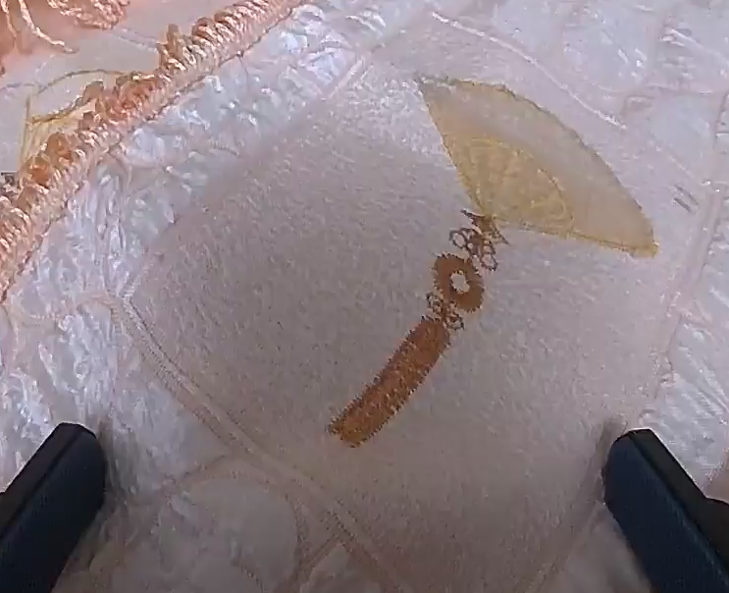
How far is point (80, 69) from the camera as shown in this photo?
155 mm

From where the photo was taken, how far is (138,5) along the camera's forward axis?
0.169m

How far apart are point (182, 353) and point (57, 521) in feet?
0.130

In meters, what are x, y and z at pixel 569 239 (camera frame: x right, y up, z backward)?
(0.046, 0.013, -0.129)

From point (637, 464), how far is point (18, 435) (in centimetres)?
11.2

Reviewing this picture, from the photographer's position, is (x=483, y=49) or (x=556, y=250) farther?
(x=483, y=49)

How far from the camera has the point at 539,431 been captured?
105 mm

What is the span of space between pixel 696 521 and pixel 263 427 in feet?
0.235

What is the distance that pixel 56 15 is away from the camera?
16.9 centimetres

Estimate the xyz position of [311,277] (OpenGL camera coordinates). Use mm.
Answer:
(-11, 4, -120)

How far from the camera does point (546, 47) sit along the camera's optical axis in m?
0.162

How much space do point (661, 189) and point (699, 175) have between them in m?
0.015

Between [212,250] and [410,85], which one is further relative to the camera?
[410,85]

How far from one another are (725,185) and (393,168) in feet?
0.292

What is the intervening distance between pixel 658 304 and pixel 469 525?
0.207ft

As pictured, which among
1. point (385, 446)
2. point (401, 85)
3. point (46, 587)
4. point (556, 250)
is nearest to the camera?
point (46, 587)

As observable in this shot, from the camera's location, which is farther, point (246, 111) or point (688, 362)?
point (246, 111)

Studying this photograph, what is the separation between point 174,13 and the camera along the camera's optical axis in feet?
0.540

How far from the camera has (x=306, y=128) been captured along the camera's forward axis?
142 mm

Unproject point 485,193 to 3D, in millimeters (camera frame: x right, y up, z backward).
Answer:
(28, 23, -135)

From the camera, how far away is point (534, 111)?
149mm

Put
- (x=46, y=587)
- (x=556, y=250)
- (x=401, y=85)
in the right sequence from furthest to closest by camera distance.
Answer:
(x=401, y=85)
(x=556, y=250)
(x=46, y=587)

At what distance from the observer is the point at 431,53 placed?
0.158 metres
